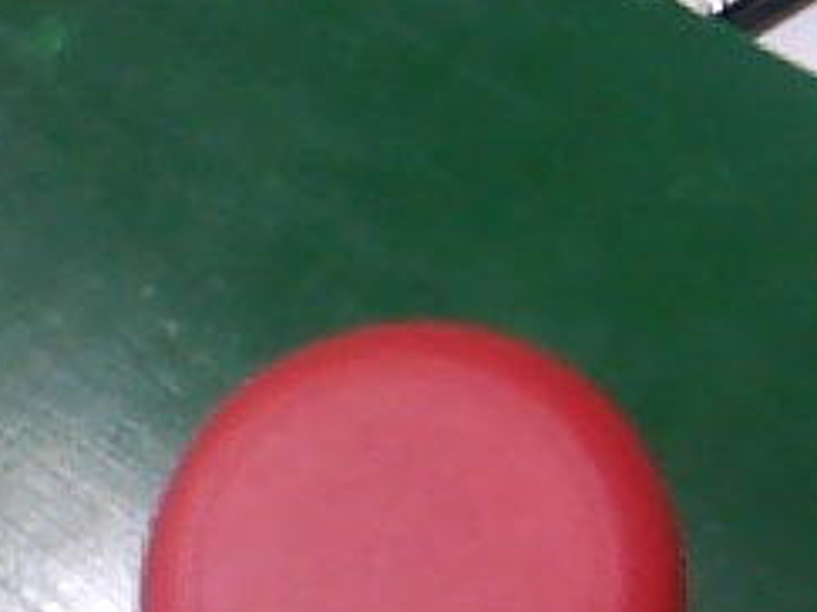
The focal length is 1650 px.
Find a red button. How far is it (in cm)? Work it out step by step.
Location: (415, 559)
Endpoints: (142, 596), (680, 596)
Apparent size = 680 − 142 = 538 px
Physical size ≈ 3.9 cm
Depth = focal length × physical size ÷ apparent size = 1650 × 3.9 ÷ 538 = 12.0 cm
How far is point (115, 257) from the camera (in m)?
0.210
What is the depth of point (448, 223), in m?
0.207
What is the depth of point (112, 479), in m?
0.199
